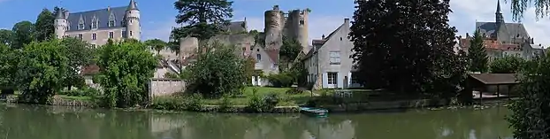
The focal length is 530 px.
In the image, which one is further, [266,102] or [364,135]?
[266,102]

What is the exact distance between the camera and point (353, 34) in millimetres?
33481

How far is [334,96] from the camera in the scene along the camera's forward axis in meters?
31.2

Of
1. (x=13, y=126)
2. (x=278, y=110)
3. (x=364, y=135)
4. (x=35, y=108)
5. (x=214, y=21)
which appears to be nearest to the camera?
(x=364, y=135)

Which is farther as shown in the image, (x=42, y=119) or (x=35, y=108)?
(x=35, y=108)

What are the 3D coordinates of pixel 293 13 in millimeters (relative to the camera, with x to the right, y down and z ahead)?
(2274, -7019, 66407)

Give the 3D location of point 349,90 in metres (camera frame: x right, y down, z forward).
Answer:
(5.10, 1.45, 36.09)

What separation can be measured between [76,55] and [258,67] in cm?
1745

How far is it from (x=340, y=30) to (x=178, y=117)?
17935 mm

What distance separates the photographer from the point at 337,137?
19.4 metres

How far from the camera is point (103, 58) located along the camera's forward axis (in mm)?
36618

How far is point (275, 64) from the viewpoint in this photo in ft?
175

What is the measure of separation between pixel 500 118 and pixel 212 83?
16.6 meters

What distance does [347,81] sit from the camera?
42.5 m

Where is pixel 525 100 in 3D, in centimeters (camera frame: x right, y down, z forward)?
(532, 66, 1135)

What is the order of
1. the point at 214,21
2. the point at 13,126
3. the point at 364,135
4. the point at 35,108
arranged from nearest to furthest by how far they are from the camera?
the point at 364,135 → the point at 13,126 → the point at 35,108 → the point at 214,21

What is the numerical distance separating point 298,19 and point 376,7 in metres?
34.1

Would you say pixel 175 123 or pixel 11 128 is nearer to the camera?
pixel 11 128

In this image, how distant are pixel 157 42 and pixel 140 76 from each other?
1800 inches

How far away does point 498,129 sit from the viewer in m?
20.7

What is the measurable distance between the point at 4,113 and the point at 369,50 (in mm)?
22078

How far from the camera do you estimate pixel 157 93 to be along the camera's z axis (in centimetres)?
3456

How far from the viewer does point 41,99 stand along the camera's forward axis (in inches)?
1533
